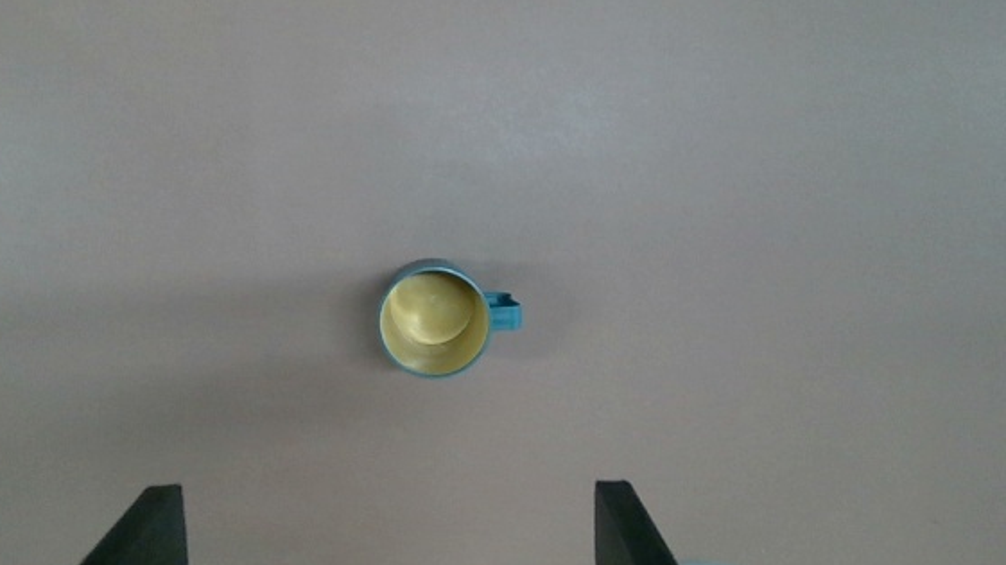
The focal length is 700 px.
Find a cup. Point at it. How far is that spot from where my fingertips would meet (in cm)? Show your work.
Where the fingertips would meet: at (391, 492), depth ≈ 16.4 cm
Cup: at (438, 320), depth ≈ 59.0 cm
Forward = object depth − fingertip depth = 59.0 − 16.4 = 42.6 cm
Right of the fingertips ≈ 1.2 cm
Down from the fingertips ≈ 0.8 cm
Straight-line distance = √(forward² + right² + down²) = √(42.6² + 1.2² + 0.8²) = 42.6 cm
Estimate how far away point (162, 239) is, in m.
0.58
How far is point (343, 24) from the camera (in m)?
0.57
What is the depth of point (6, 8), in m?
0.57
